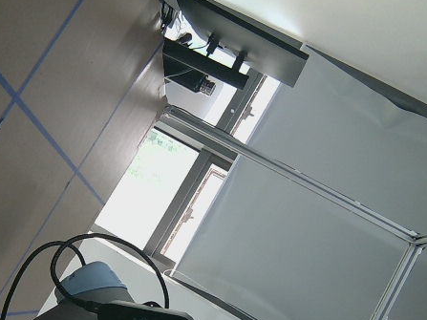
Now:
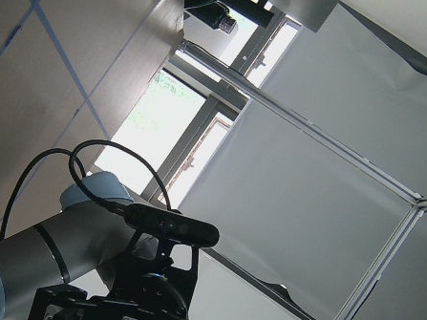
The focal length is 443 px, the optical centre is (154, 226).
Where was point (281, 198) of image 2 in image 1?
[282, 242]
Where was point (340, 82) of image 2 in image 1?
[327, 125]
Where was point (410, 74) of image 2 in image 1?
[395, 111]
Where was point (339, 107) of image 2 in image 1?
[329, 149]
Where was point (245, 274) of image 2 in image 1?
out of view
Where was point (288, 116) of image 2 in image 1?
[275, 167]
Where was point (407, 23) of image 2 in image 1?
[384, 65]
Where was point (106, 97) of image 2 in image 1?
[96, 167]
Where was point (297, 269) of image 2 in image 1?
[307, 313]
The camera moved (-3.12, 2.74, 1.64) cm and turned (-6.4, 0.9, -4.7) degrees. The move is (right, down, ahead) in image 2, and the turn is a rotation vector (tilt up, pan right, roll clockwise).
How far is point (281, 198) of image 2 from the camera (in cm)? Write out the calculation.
Match in image 1: (282, 242)
Lens distortion: small
Corrected for the turn = (282, 242) rotated by (6.4, -0.9, 4.7) degrees = (275, 203)
Shift in x = 275 - 281 = -6 px, too small to triangulate
Estimated depth ≈ 274.2 cm
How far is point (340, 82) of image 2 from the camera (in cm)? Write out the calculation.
Match in image 1: (327, 125)
Lens distortion: small
Corrected for the turn = (327, 125) rotated by (6.4, -0.9, 4.7) degrees = (334, 87)
Shift in x = 334 - 340 = -6 px, too small to triangulate
Estimated depth ≈ 281.3 cm
